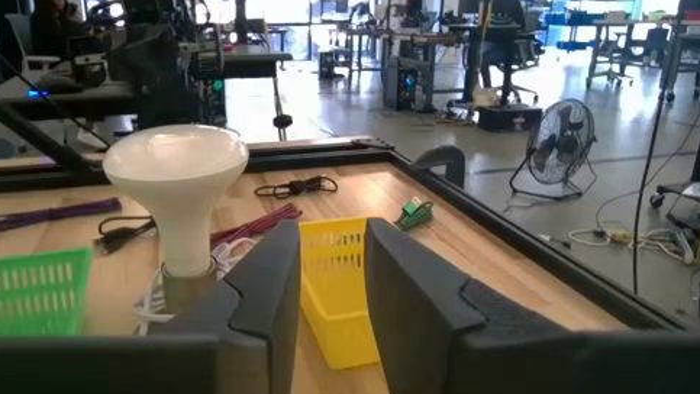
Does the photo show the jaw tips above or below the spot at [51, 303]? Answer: In the photo, the jaw tips are above the spot at [51, 303].
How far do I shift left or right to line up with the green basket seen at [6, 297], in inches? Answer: Estimate: 9.7 in left.
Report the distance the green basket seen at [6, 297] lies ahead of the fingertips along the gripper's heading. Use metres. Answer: Around 0.228 m forward.
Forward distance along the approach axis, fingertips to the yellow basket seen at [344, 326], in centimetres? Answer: About 17.1 cm along the axis.
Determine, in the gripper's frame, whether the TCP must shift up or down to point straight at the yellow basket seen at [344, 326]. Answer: Go down.
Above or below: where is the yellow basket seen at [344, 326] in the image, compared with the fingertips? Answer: In the image, the yellow basket seen at [344, 326] is below the fingertips.
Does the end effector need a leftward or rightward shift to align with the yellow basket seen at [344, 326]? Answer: For the yellow basket seen at [344, 326], it's right.
